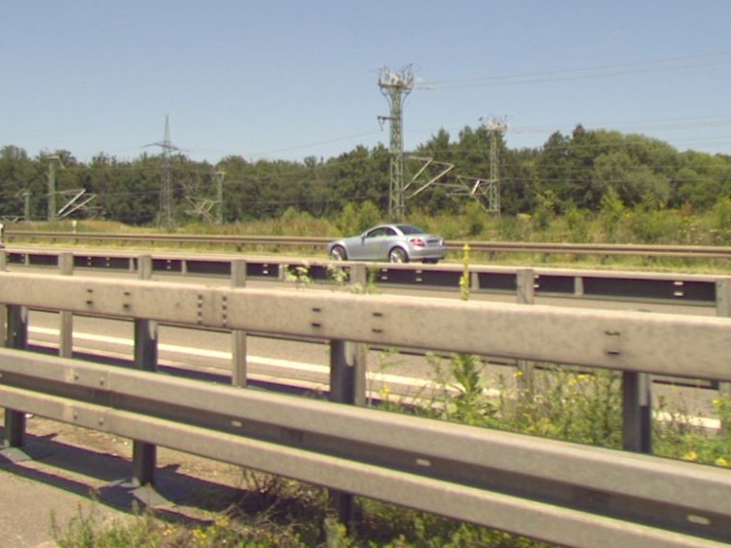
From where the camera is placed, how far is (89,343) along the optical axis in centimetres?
1183

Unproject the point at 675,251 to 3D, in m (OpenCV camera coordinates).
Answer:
(8.79, -0.65, 27.27)

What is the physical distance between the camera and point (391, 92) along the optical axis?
61.9 metres

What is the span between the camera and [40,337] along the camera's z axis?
1253 cm

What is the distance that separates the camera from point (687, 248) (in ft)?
88.8

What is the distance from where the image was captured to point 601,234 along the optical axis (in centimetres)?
3522

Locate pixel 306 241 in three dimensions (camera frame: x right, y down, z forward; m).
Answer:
(-2.73, -1.52, 43.25)

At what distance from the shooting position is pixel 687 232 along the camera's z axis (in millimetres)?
32839

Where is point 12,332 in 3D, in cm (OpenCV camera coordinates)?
(-485, 77, 1294)

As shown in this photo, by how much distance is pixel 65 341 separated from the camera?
1193 centimetres

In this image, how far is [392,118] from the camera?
2453 inches

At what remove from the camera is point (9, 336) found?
12630 millimetres

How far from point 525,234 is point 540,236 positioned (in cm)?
154

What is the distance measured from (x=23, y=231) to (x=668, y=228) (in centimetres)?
2130
